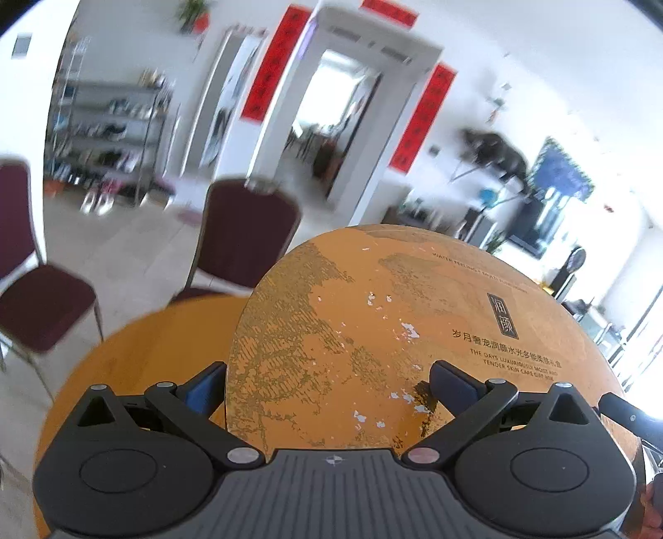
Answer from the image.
- Which of pixel (497, 127) and the wooden worktop located at (145, 357) is the camera farther from?
= pixel (497, 127)
- Give me the direct distance from pixel (380, 146) to pixel (393, 296). I need it in meters. Round it. Digits only.
= 2.8
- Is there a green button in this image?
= No.
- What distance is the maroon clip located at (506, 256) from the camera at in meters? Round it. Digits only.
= Maroon clip not found.
- How far is pixel (116, 202) to pixel (494, 398) in meters? Round it. Digits only.
= 2.9
